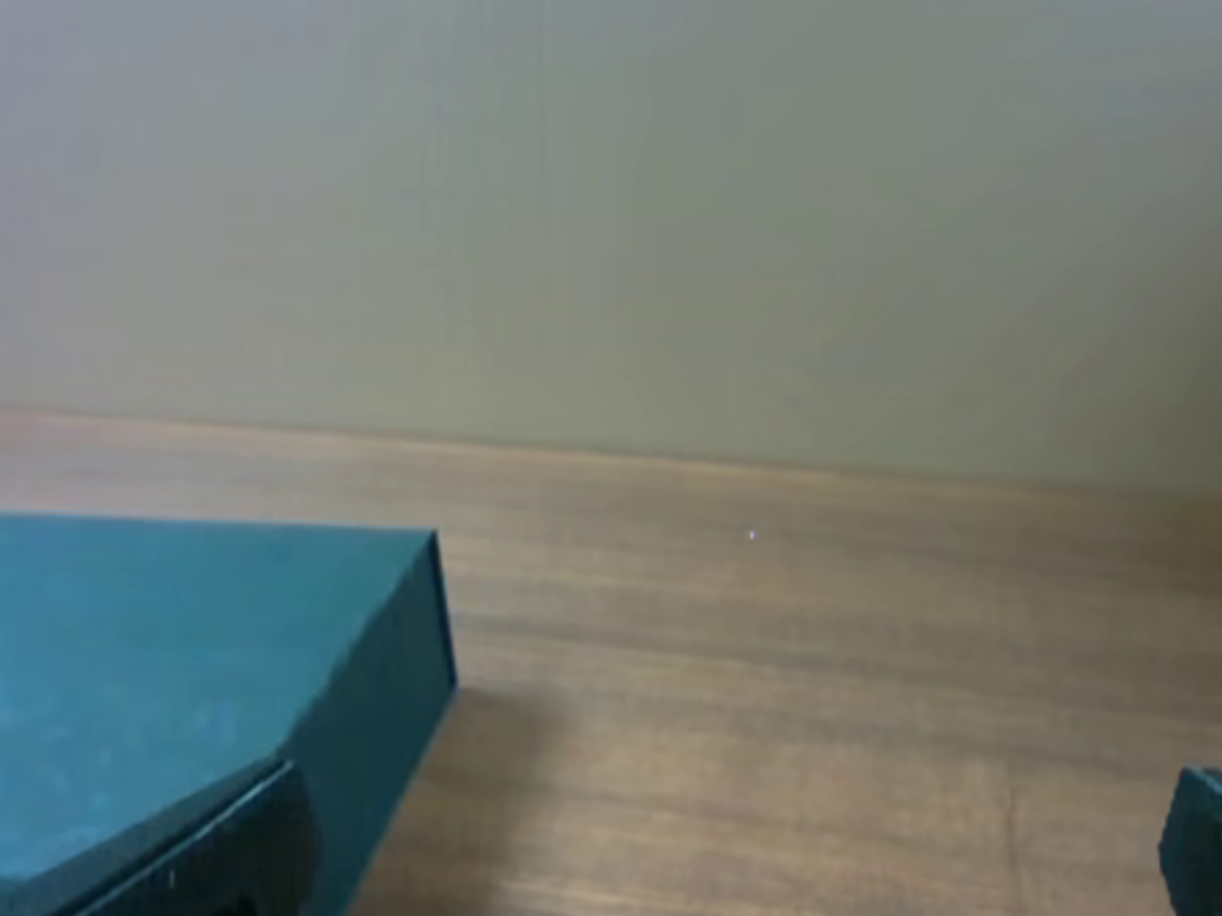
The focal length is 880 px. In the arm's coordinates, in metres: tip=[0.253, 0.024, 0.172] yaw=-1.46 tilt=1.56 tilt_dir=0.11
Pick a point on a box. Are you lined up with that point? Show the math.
Box: at (142, 676)
Going straight down, the gripper lands: below the picture
Gap right in the picture ≈ -0.187 m
Gap up in the picture ≈ 0.151 m
Picture right, in the arm's axes = (cos(yaw), sin(yaw)) = (cos(-1.46), sin(-1.46)) = (0.111, -0.994)
Picture up, in the arm's axes = (-sin(yaw), cos(yaw)) = (0.994, 0.111)
Move = gap right × picture right + gap up × picture up = -0.187 × (0.111, -0.994) + 0.151 × (0.994, 0.111) = (0.129, 0.203) m
New position = tip + move = (0.253, 0.024) + (0.129, 0.203) = (0.382, 0.227) m
Length of the move = √(0.129² + 0.203²) = 0.241 m
Lined up (within 0.02 m)? 0.241 ≥ 0.02, so no
